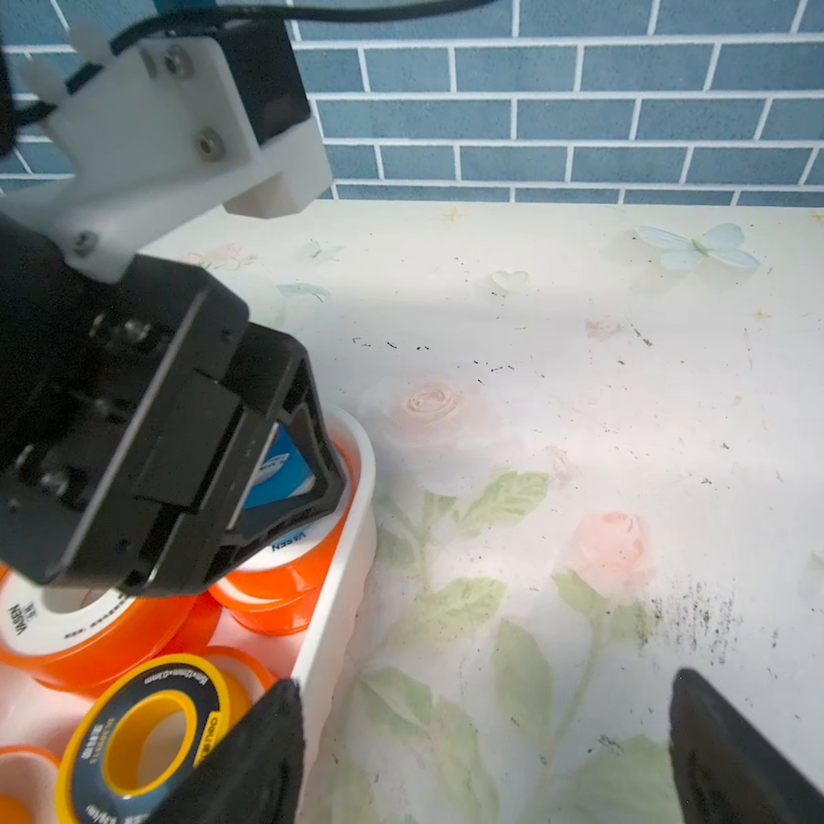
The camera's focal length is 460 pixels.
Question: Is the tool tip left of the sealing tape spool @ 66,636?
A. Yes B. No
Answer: B. No

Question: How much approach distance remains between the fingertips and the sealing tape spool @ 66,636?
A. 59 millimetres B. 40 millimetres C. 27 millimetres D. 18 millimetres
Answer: A. 59 millimetres

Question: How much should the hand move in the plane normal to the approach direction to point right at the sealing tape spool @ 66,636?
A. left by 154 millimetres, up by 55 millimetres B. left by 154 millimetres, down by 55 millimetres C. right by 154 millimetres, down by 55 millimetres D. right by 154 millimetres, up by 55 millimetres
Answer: B. left by 154 millimetres, down by 55 millimetres

